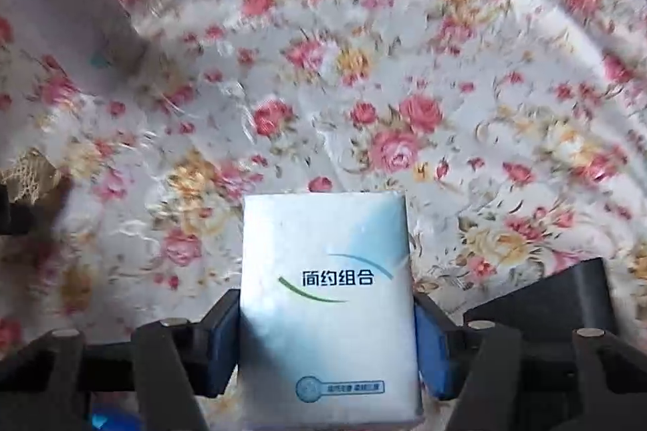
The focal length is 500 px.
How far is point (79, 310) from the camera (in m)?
0.242
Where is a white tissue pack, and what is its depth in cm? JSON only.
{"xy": [329, 345], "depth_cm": 11.7}
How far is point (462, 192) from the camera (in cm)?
25.0
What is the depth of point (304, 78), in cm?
30.2
